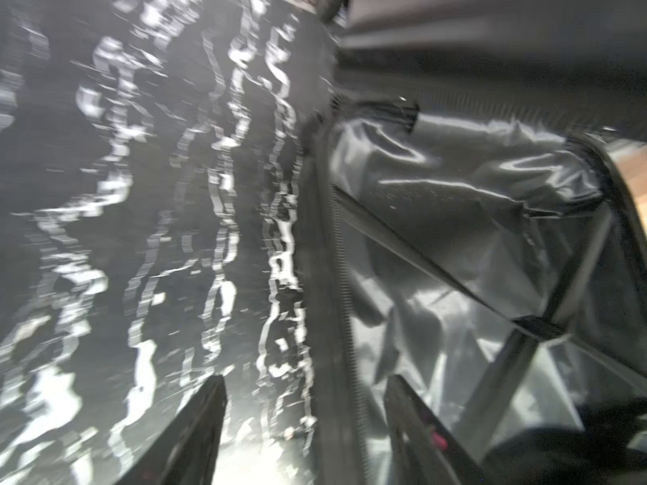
point (29, 49) observed depth ... 8.1 inches.
point (262, 396) distance to camera ... 9.1 inches.
measured depth of point (172, 429) ... 2.6 inches.
depth of point (303, 91) ... 12.2 inches.
depth separation point (160, 355) to point (220, 107) ... 2.3 inches.
3D distance between point (172, 429) and point (303, 91) ... 12.6 inches.
